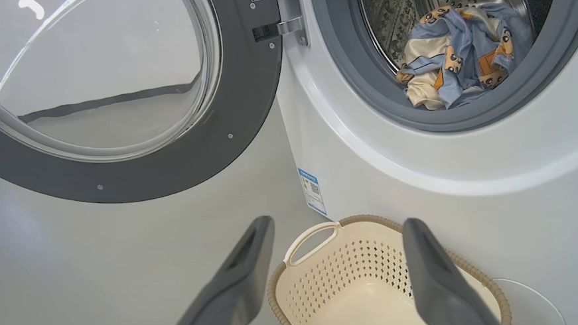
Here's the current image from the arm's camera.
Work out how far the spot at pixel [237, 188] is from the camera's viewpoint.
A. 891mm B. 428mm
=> A. 891mm
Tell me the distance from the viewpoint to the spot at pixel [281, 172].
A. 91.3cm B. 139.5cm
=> A. 91.3cm
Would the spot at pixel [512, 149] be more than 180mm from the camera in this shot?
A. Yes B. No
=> A. Yes
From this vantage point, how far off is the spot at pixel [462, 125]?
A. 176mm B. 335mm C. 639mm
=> B. 335mm
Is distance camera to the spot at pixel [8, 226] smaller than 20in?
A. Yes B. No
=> B. No
